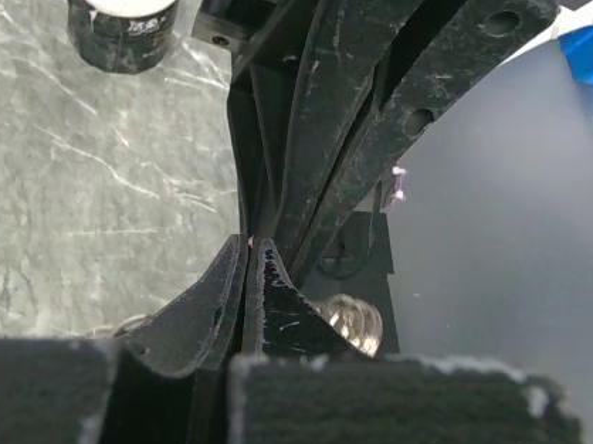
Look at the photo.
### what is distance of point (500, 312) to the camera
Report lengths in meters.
0.607 m

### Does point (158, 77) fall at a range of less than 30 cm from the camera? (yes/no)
No

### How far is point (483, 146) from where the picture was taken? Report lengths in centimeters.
68.2 cm

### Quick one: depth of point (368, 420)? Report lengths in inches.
1.3 in

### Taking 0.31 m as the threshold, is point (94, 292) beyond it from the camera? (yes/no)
Yes

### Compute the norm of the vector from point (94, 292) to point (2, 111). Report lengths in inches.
7.5 in

